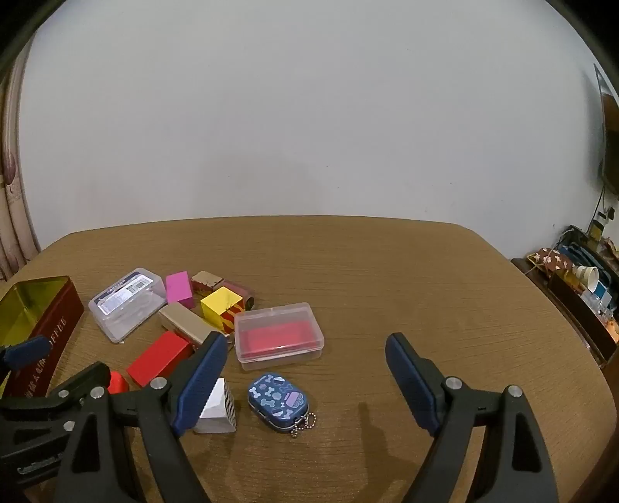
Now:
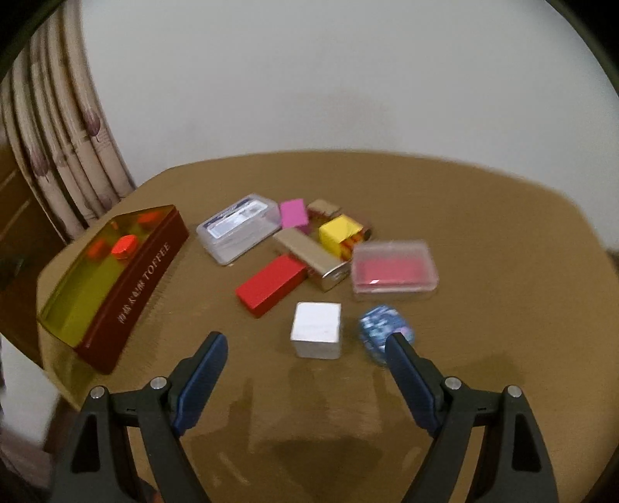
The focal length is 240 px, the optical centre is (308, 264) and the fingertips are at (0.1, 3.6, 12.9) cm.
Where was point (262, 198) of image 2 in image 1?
[148, 272]
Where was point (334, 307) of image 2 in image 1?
[219, 382]
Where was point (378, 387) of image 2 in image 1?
[278, 455]
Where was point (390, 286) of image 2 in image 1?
[275, 353]
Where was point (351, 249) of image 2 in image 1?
[233, 320]
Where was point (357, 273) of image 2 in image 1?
[241, 343]
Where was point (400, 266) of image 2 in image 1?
[284, 331]
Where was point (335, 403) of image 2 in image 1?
[240, 474]
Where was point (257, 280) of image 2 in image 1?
[146, 357]
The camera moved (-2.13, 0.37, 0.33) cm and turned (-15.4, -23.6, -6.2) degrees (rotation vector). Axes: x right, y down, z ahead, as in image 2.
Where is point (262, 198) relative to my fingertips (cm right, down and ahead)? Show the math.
In image 1: (148, 272)
Lens distortion: too large to triangulate
Estimated depth ≈ 29.8 cm
Right of the camera ≈ -5.9 cm
Down from the camera ≈ -8.5 cm
Offset = (right, down, depth) - fingertips = (-5.9, -8.5, 29.8) - (0.1, 3.6, 12.9) = (-6.0, -12.1, 16.9) cm
Is that point where the fingertips would close? no
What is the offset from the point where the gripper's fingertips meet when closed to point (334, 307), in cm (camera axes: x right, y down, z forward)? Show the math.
In image 1: (219, 382)
Lens distortion: too large to triangulate
Estimated depth ≈ 17.1 cm
Right of the camera = (x - centre x) · depth / focal length = (334 - 308) · 17.1 / 240 = 1.9 cm
Down from the camera = (y - centre y) · depth / focal length = (307 - 264) · 17.1 / 240 = 3.1 cm
Offset = (right, down, depth) - fingertips = (1.9, 3.1, 17.1) - (0.1, 3.6, 12.9) = (1.8, -0.5, 4.2) cm
Is that point where the fingertips would close? no
